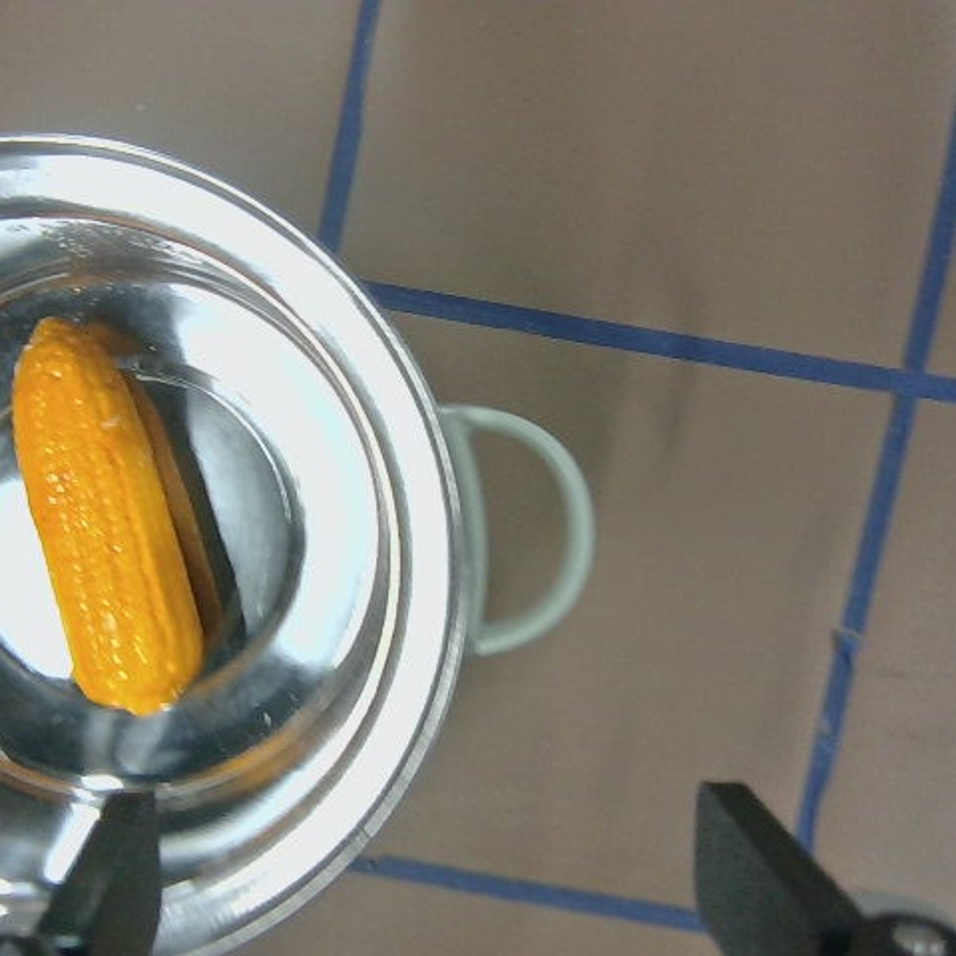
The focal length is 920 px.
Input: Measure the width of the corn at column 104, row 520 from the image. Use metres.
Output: 0.04m
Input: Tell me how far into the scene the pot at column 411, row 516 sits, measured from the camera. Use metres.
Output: 0.25m
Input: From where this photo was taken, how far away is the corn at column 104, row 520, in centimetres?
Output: 30cm
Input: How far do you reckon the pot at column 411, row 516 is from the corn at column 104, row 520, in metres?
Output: 0.11m
